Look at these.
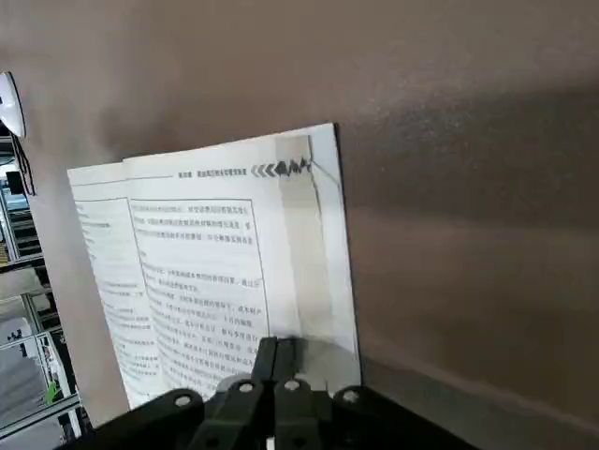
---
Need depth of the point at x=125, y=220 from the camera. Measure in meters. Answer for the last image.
around 0.237 m
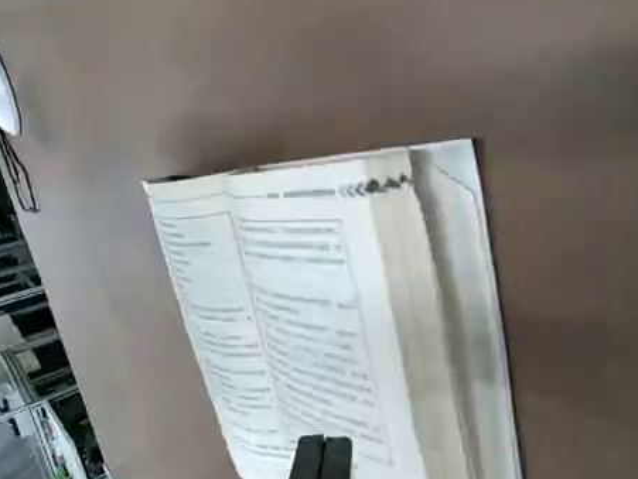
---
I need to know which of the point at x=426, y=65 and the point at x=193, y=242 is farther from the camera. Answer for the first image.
the point at x=193, y=242
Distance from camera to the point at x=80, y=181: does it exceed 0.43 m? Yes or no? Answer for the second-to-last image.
no
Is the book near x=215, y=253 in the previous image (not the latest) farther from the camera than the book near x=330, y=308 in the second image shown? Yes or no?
no
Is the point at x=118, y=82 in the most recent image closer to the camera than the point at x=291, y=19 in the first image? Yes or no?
no
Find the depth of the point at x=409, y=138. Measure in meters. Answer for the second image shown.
around 0.231 m
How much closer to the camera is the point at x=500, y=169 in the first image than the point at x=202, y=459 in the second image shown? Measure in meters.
0.572 m
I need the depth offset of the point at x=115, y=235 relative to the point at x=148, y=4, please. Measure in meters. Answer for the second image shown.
around 0.261 m
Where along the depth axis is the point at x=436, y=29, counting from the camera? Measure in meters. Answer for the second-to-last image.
around 0.090 m
